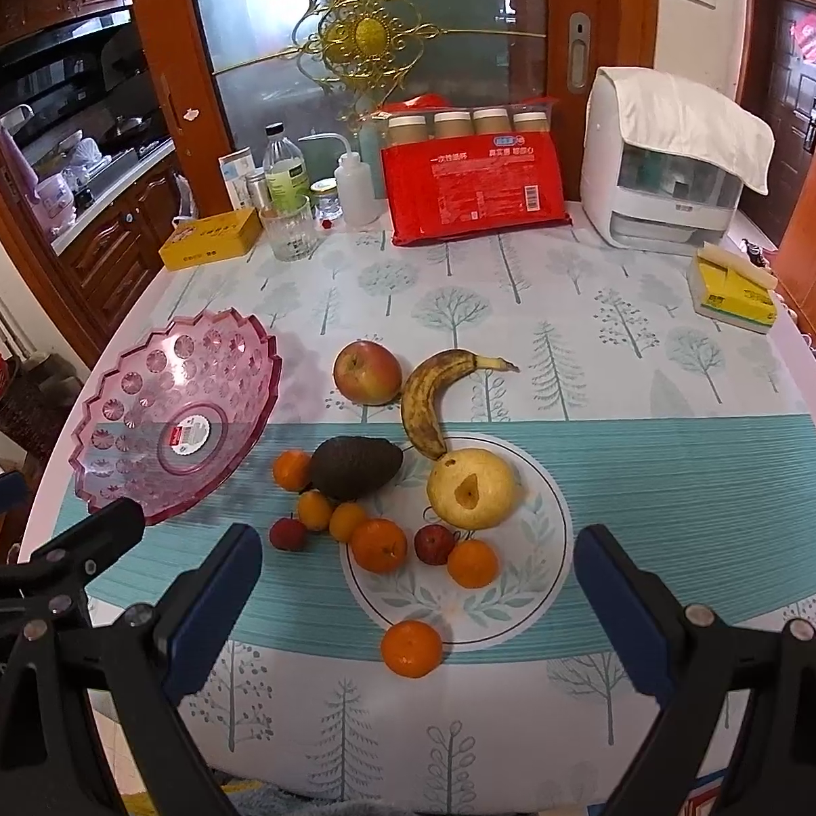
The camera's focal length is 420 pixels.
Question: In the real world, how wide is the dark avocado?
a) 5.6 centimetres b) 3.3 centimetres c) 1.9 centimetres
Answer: a

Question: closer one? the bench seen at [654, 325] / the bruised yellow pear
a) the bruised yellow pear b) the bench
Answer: a

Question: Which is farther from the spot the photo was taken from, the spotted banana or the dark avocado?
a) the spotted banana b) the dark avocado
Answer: a

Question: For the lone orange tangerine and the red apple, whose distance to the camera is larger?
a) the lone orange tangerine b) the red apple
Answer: b

